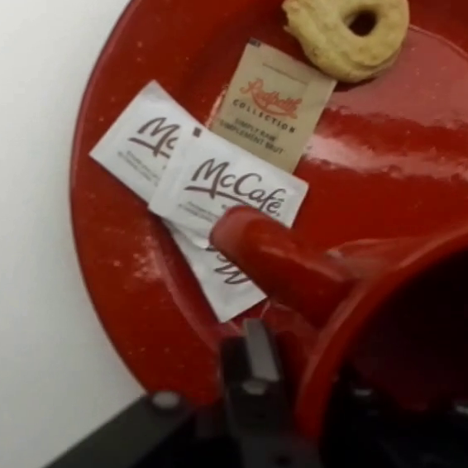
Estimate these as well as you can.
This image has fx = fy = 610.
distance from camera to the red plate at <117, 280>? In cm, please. 26.1
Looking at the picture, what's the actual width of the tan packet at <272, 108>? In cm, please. 4.2
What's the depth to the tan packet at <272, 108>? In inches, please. 10.5
